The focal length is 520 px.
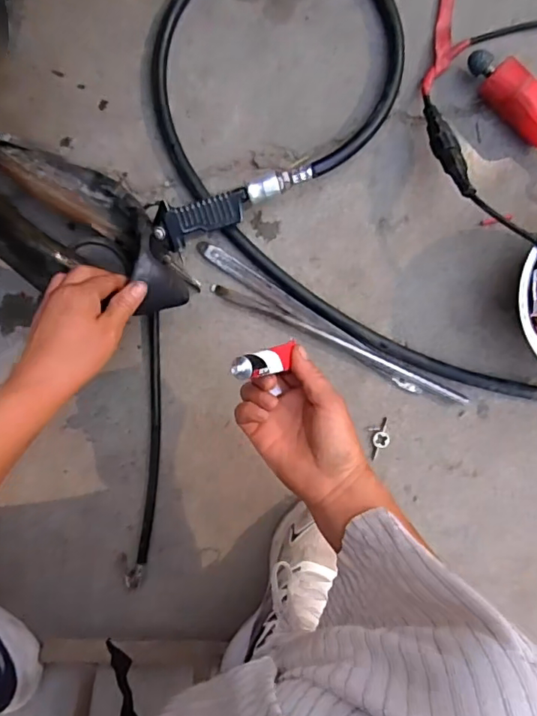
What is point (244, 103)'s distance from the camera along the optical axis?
57.0 cm

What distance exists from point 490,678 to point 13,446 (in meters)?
0.316

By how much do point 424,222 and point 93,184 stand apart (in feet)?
1.159

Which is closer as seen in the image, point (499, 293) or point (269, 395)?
point (269, 395)

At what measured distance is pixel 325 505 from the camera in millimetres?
414

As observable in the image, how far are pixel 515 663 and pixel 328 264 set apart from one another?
43.9 cm

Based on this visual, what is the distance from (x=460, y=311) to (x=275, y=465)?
0.291 metres

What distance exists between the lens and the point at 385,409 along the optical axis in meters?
0.593

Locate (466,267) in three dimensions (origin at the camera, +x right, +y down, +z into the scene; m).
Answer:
(0.217, -0.100, 0.574)

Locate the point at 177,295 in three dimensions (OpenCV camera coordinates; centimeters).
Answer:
(-8.9, -6.1, 50.8)

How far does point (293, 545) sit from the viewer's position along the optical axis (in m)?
0.552

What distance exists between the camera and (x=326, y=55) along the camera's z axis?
0.562 m

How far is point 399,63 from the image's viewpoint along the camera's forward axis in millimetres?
543

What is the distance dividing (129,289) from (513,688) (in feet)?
1.220

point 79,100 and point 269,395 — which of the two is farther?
point 79,100

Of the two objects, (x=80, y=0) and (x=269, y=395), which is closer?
(x=269, y=395)

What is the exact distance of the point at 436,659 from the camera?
21.2 cm

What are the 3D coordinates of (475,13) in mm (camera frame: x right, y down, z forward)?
(215, -359, 546)

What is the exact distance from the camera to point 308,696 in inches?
8.88

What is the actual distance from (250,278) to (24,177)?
0.242 m

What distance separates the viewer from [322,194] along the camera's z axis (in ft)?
1.876
